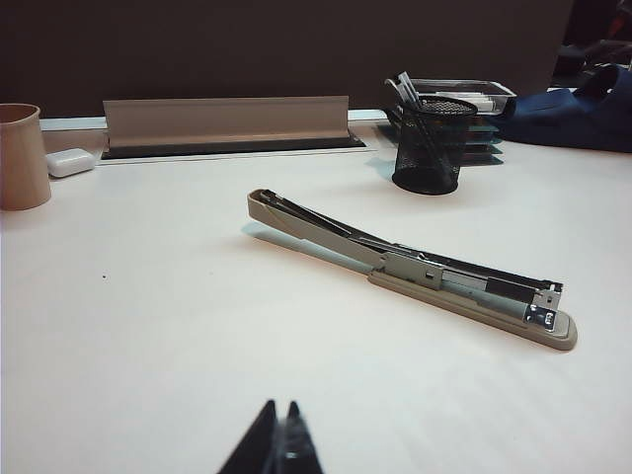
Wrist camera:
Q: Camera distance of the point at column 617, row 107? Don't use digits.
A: sixty-eight centimetres
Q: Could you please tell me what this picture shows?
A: A long beige and black stapler lies on a white tabletop, with a cup on the left and a pen holder, a clear tray and dark blue fabric towards the back right.
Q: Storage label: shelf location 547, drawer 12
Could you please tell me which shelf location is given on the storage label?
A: Shelf location 547
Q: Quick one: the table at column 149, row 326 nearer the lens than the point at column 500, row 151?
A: yes
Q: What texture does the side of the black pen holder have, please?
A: It has a fine mesh texture.
